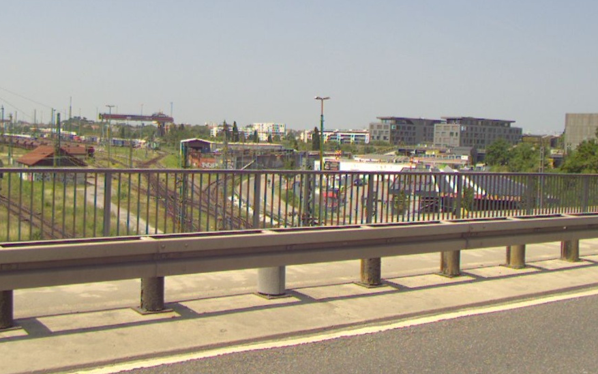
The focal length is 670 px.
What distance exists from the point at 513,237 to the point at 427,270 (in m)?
1.21

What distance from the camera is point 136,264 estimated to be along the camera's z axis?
537 centimetres

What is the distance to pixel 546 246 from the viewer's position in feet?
35.4

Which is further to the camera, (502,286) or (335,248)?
(502,286)

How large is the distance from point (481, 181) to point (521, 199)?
1528mm

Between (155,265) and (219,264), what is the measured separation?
60 centimetres

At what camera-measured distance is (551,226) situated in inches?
363

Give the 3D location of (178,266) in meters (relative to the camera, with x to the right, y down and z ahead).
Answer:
(-1.03, 0.65, 5.63)

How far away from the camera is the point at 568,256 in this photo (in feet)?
32.3

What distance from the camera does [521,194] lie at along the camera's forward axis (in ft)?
47.7

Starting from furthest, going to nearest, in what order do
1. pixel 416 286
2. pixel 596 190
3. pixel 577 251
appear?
pixel 596 190 → pixel 577 251 → pixel 416 286

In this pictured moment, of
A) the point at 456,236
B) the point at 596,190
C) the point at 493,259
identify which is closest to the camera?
the point at 456,236

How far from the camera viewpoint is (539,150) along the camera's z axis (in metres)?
39.5

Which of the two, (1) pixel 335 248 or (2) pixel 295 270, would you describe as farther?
(2) pixel 295 270

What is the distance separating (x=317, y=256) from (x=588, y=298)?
316 cm

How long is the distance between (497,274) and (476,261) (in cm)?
63

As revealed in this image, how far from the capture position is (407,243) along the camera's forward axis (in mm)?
7435

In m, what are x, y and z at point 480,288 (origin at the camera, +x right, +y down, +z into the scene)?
(1.93, 1.05, 7.69)

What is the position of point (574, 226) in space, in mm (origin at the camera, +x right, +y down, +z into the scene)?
(3614, 498, 9568)

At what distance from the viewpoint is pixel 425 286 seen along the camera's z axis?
7.48 meters

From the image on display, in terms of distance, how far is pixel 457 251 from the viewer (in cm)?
963

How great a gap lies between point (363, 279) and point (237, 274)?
1.34m

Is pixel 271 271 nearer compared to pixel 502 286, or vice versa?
pixel 271 271
